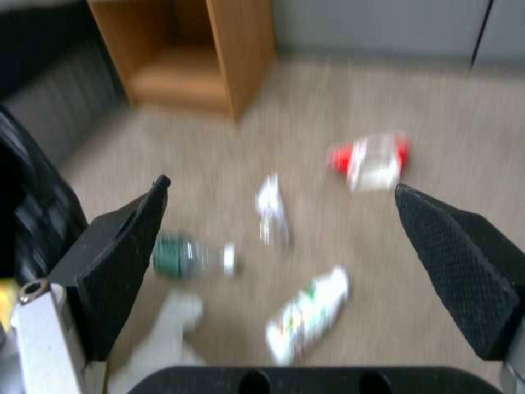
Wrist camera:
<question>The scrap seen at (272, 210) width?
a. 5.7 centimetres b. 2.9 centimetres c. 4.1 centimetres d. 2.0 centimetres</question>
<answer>a</answer>
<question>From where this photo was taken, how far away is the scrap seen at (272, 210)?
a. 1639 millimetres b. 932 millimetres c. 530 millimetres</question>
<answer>c</answer>
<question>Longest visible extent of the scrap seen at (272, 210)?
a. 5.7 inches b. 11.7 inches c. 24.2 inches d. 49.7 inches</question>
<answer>a</answer>
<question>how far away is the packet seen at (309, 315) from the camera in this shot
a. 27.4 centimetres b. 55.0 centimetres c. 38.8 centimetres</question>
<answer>c</answer>
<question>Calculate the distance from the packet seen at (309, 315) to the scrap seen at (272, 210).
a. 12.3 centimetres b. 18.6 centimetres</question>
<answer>b</answer>
